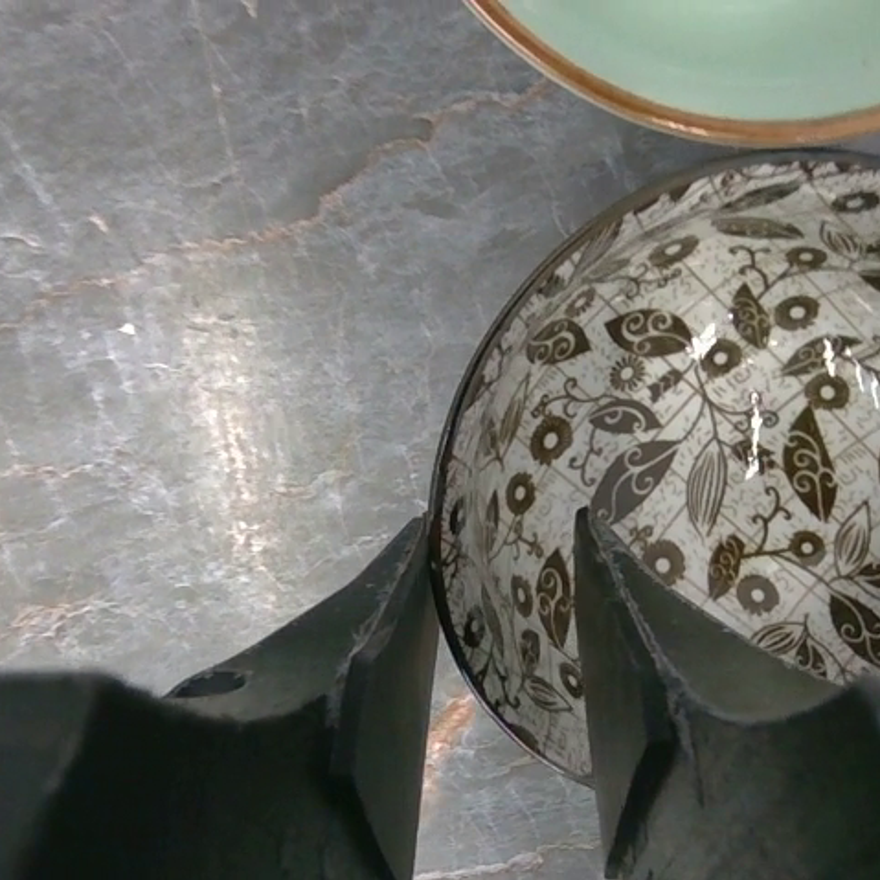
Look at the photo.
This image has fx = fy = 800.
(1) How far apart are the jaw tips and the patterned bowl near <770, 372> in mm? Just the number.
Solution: 66
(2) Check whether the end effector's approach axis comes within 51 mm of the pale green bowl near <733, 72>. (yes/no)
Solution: No
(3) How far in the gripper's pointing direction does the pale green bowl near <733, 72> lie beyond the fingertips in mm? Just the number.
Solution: 33
